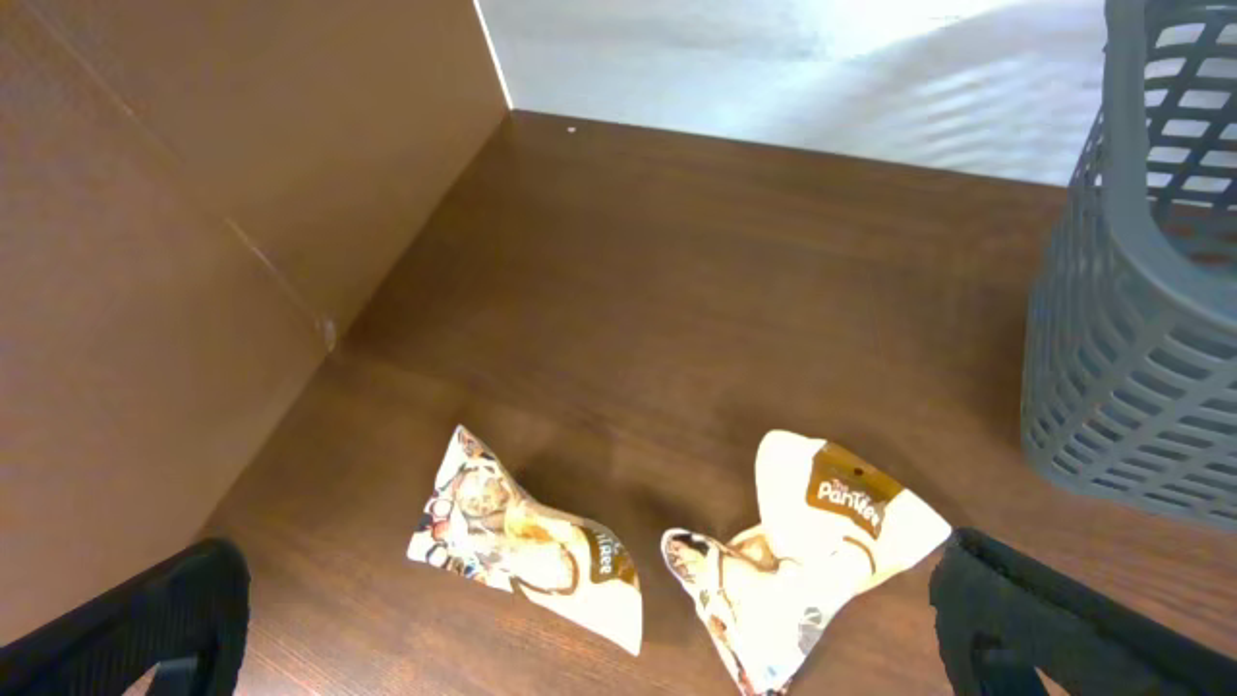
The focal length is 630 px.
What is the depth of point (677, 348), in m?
0.622
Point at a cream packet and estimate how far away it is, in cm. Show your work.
Position in the image: (522, 548)
Endpoints: (433, 491), (637, 579)
Apparent size = √((637 - 433)² + (579 - 491)²) = 222 px
True size ≈ 18.3 cm
Distance from the camera = focal length · true size / apparent size = 630 · 18.3 / 222 = 51.9 cm
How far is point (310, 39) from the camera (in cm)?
57.8
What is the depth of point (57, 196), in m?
0.433
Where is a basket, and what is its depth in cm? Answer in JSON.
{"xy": [1131, 318], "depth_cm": 31.3}
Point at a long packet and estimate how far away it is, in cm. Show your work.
Position in the image: (847, 528)
Endpoints: (708, 629), (875, 468)
Apparent size = √((875 - 708)² + (629 - 468)²) = 232 px
True size ≈ 17.6 cm
Distance from the camera = focal length · true size / apparent size = 630 · 17.6 / 232 = 47.8 cm
